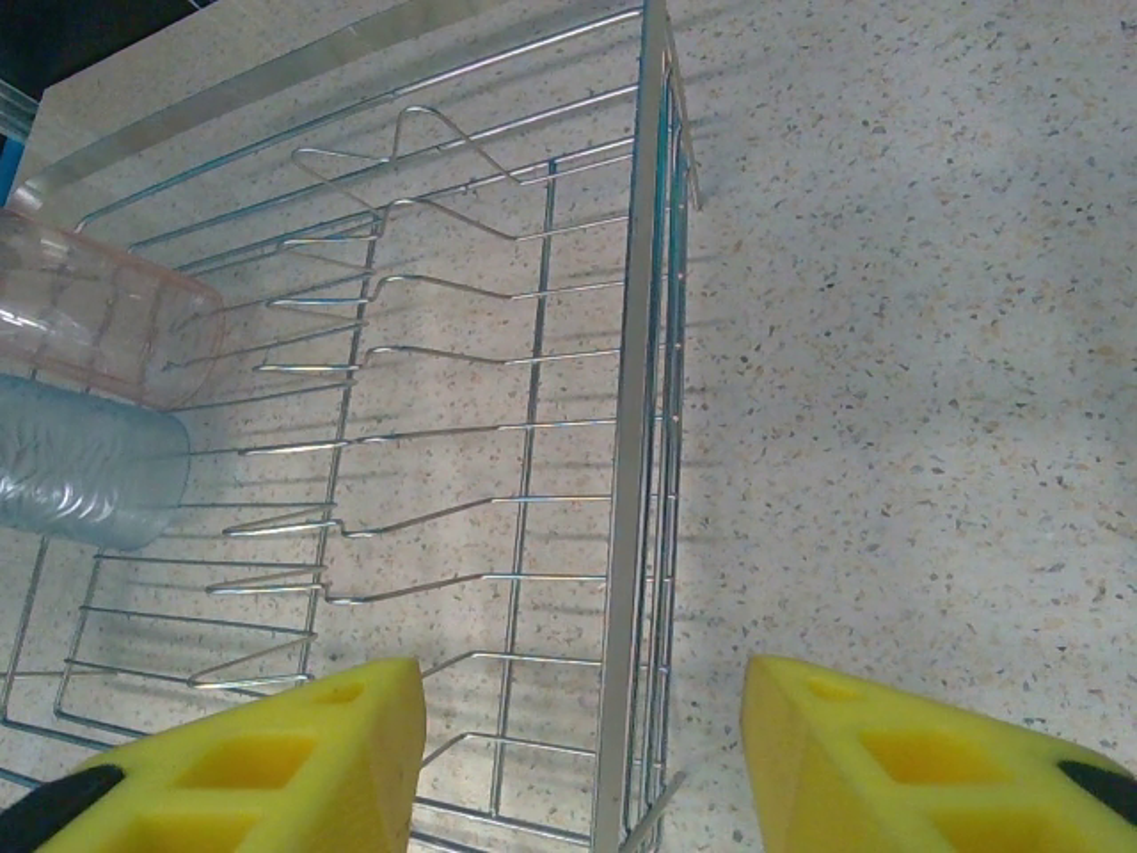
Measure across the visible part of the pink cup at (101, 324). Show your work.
Real size: about 7.9 cm
Edge pixels: (85, 388), (121, 251)
Apparent size = sqrt((121 - 85)^2 + (388 - 251)^2) = 142 px
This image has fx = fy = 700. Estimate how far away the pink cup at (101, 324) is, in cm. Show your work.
Distance from the camera = focal length * real size / apparent size = 700 * 7.9 / 142 = 38.9 cm
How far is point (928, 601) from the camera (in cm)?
22.8
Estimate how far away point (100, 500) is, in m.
0.359
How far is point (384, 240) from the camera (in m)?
0.405
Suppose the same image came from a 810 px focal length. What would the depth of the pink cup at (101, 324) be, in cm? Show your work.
Distance from the camera = focal length * real size / apparent size = 810 * 7.9 / 142 = 45.1 cm
